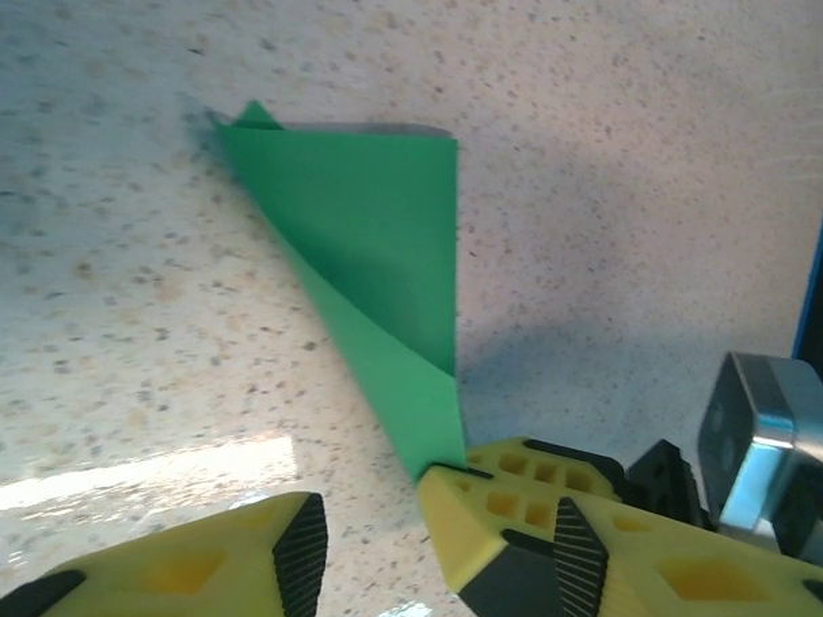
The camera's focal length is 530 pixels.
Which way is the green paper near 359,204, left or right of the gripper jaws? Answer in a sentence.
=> The lateral correction needed for the green paper near 359,204 is to the left.
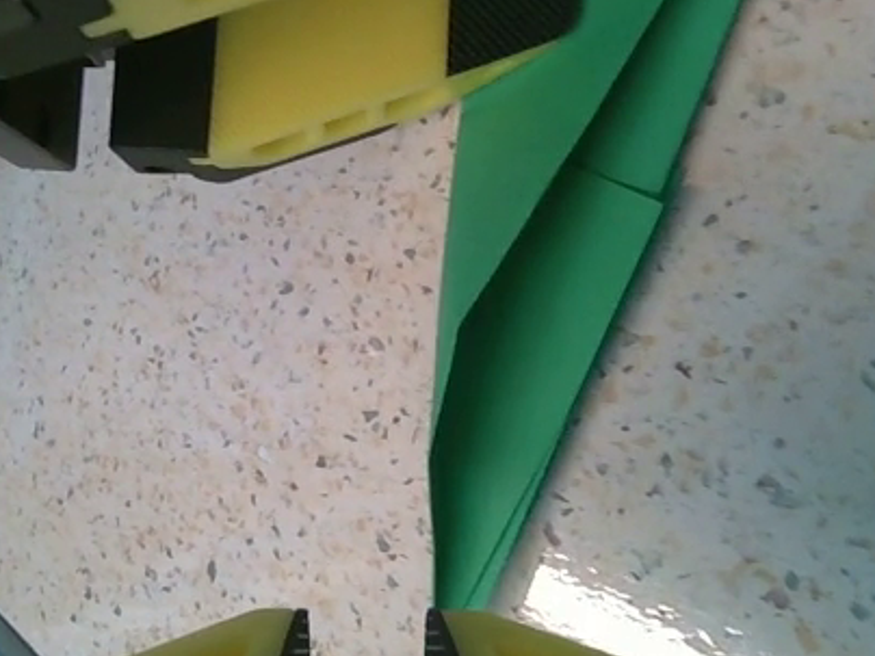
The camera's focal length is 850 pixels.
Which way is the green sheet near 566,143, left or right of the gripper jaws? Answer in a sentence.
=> The lateral correction needed for the green sheet near 566,143 is to the right.
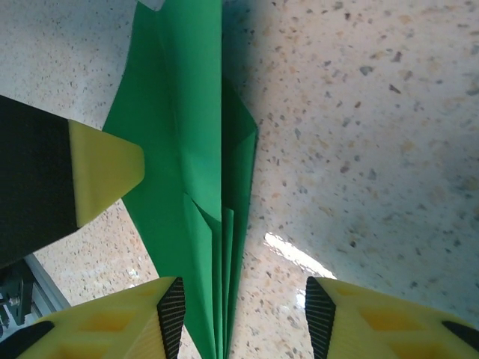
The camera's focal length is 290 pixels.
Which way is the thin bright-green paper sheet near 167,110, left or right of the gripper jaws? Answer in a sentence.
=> The lateral correction needed for the thin bright-green paper sheet near 167,110 is to the left.
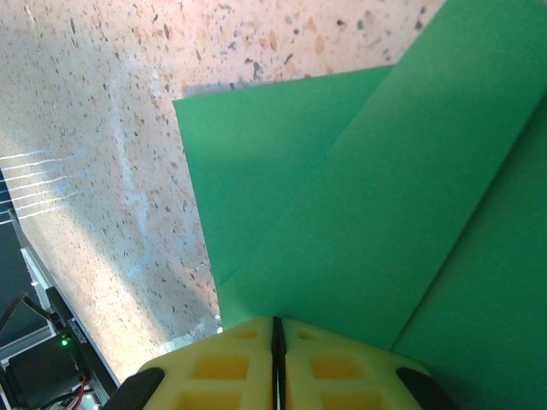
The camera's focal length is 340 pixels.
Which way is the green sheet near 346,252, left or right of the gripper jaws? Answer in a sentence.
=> The lateral correction needed for the green sheet near 346,252 is to the right.
